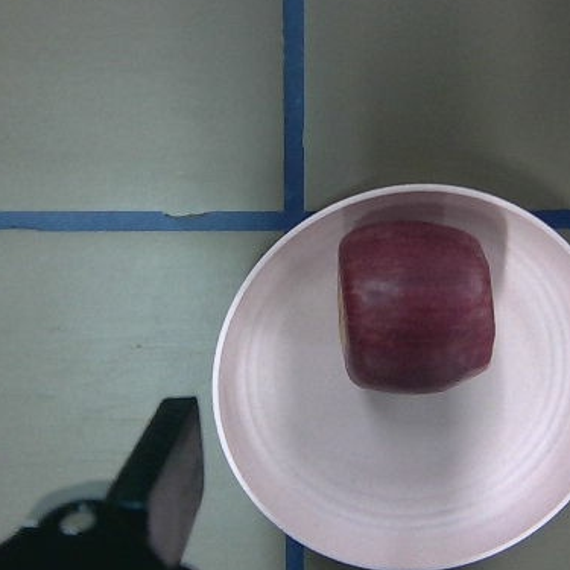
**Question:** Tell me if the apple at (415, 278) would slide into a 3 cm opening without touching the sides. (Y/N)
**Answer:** N

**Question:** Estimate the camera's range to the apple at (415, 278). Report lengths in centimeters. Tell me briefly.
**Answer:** Relative to the camera, the apple at (415, 278) sits at a depth of 29.1 cm.

